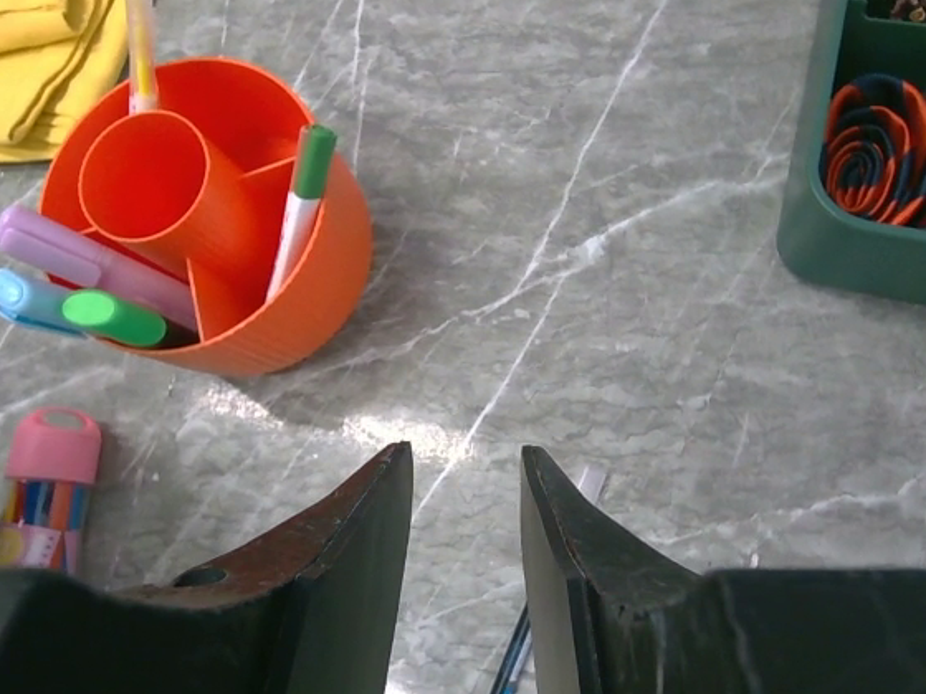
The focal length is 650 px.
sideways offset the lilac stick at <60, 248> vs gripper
left 19.0 cm
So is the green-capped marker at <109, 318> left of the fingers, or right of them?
left
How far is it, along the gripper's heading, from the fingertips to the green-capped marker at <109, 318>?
10.0 cm
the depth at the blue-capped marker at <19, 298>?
24.8 cm
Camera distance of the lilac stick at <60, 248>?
29.4 cm
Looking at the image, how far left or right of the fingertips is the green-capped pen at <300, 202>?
left 7.8 cm
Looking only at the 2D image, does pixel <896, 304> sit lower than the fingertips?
nope
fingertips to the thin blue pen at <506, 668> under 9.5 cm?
nope
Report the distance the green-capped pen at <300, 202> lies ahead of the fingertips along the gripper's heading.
16.2 cm
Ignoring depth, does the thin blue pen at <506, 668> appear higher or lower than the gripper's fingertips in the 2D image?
lower
